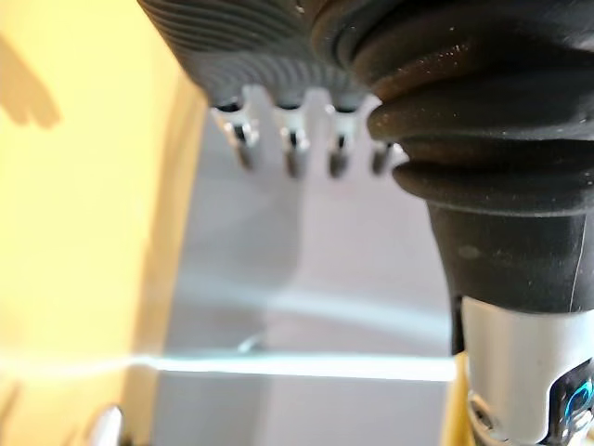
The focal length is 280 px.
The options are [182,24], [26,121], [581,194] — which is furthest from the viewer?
[26,121]

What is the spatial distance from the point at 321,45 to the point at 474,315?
0.304ft

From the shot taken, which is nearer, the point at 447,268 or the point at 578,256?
the point at 578,256

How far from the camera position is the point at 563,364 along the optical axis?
0.282 feet

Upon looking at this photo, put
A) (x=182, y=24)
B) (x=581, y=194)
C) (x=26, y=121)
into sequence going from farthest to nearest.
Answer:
(x=26, y=121) → (x=182, y=24) → (x=581, y=194)

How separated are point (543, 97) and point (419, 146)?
26 mm

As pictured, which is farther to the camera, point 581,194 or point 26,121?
point 26,121

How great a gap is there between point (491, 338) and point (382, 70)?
8.7cm

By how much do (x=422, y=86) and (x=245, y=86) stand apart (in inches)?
2.54

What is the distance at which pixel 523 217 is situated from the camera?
6.8cm

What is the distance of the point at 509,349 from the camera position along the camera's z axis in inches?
3.47

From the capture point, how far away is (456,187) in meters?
0.065

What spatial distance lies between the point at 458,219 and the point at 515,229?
1.3cm

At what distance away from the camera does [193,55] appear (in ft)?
0.284

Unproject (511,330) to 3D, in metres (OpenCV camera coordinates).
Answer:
(0.062, 0.030, 0.086)

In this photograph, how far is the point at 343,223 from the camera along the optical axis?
82.3 centimetres

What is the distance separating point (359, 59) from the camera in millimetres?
67

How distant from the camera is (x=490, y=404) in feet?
0.326

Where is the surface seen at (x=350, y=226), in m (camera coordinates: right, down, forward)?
(0.129, -0.019, 0.826)

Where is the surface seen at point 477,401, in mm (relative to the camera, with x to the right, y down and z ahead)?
(63, 62, 104)

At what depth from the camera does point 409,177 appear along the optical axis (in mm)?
76

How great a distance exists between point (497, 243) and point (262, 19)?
8.4 centimetres
